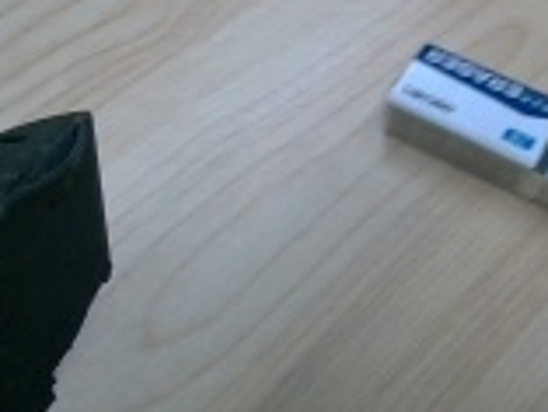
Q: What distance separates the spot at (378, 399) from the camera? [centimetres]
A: 13.0 cm
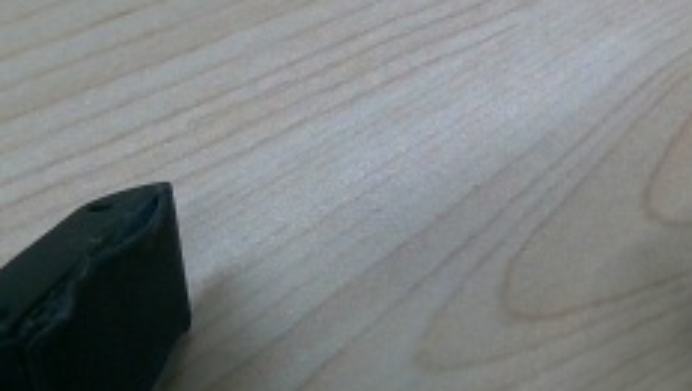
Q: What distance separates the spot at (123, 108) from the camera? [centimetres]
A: 12.2 cm
